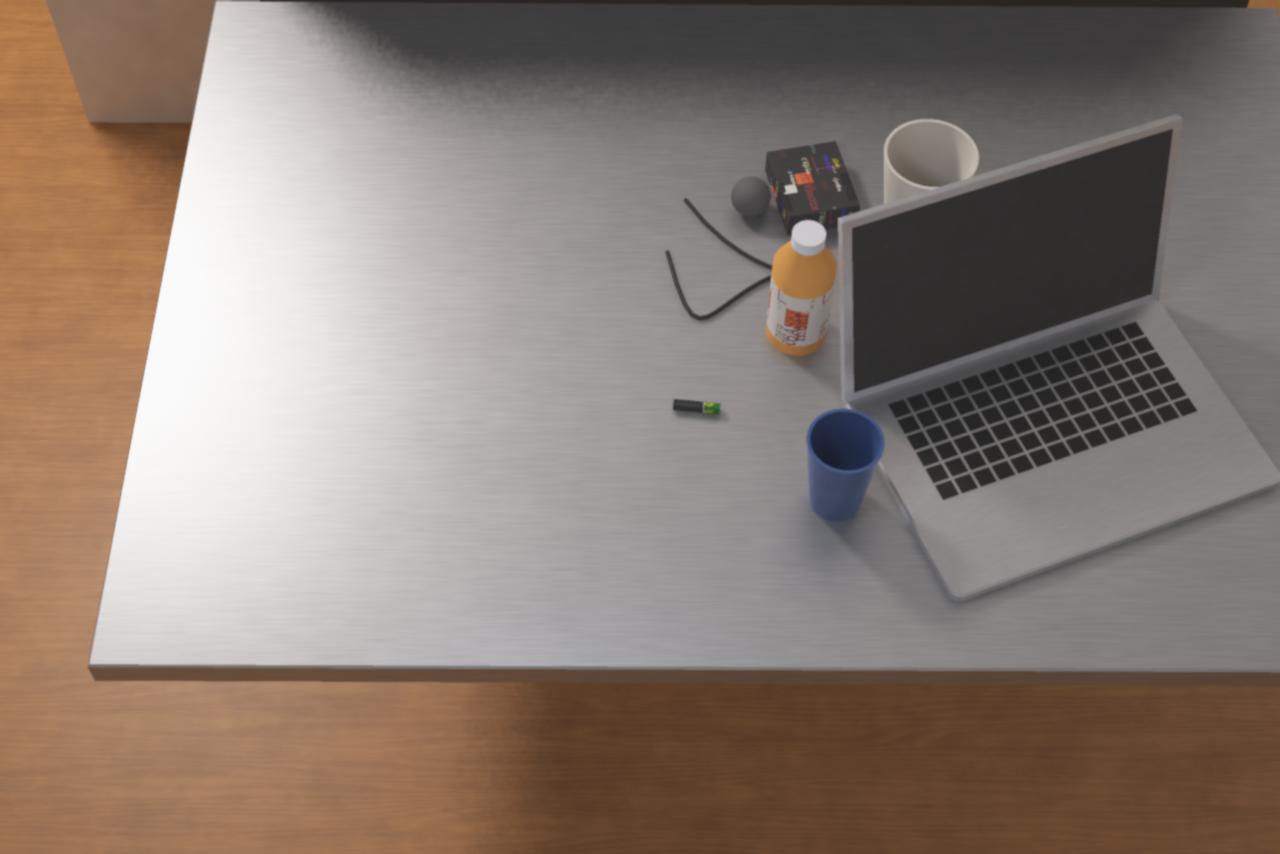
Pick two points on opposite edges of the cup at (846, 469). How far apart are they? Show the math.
True span ≈ 10.0 cm
Edge pixels: (846, 409), (846, 519)
Span in the image = 519 - 409 = 110 px
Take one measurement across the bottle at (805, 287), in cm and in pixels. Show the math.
True span ≈ 5.5 cm
Edge pixels: (771, 284), (832, 291)
Span in the image = √((832 - 771)² + (291 - 284)²) = 61 px
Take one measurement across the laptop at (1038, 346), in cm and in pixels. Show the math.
True span ≈ 34.5 cm
Edge pixels: (985, 173), (1101, 550)
Span in the image = √((1101 - 985)² + (550 - 173)²) = 394 px
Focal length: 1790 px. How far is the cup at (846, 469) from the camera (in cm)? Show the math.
Depth = focal length · true span / span in the image = 1790 · 10.0 / 110 = 162.7 cm
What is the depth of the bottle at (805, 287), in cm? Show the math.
Depth = focal length · true span / span in the image = 1790 · 5.5 / 61 = 161.4 cm
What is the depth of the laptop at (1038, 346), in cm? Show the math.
Depth = focal length · true span / span in the image = 1790 · 34.5 / 394 = 156.7 cm
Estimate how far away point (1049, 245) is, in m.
1.630
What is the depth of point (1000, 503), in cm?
159.8
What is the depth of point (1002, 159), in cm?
184.5
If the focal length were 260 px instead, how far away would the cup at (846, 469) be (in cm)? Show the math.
Depth = focal length · true span / span in the image = 260 · 10.0 / 110 = 23.6 cm
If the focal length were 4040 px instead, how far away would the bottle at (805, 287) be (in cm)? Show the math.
Depth = focal length · true span / span in the image = 4040 · 5.5 / 61 = 364.3 cm
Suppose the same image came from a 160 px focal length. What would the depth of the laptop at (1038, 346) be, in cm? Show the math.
Depth = focal length · true span / span in the image = 160 · 34.5 / 394 = 14.0 cm
